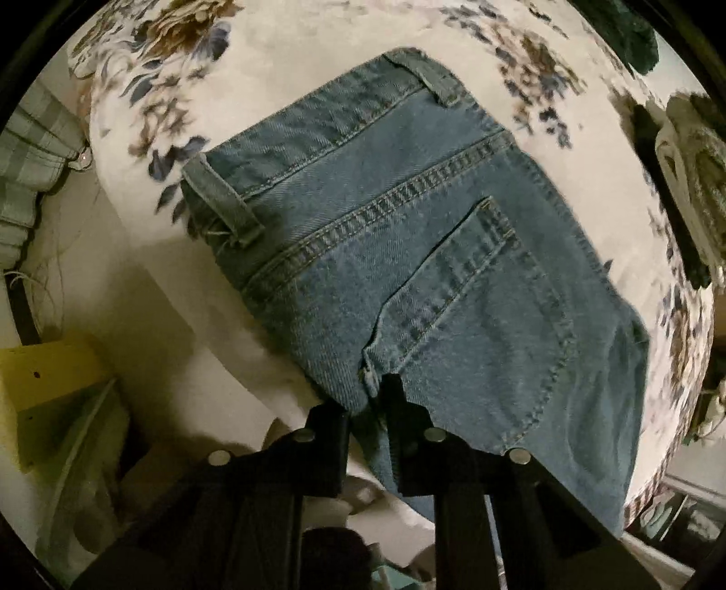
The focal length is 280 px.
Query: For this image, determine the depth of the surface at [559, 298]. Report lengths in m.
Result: 0.185 meters
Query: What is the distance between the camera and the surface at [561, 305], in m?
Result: 0.186 meters
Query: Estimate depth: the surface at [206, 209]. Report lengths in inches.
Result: 4.8 inches
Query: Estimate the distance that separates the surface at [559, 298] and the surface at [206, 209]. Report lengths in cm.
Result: 25.1 centimeters
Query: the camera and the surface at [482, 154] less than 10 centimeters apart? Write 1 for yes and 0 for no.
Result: 0
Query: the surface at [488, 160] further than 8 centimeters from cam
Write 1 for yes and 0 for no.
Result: 1
